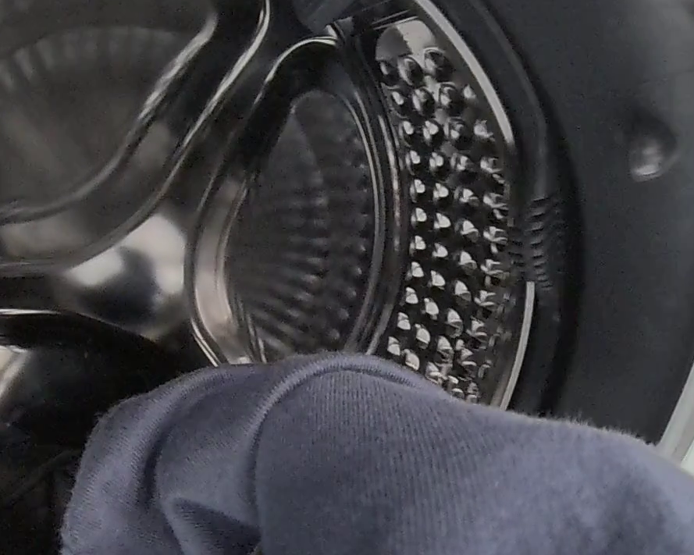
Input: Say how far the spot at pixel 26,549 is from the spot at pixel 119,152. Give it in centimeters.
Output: ~26.8 cm
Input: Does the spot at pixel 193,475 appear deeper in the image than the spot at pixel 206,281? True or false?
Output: False
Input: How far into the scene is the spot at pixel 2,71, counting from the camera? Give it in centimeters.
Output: ~20.2 cm
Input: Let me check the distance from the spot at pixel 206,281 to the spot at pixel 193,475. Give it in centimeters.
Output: ~23.9 cm
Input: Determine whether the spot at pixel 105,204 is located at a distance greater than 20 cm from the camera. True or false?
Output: True
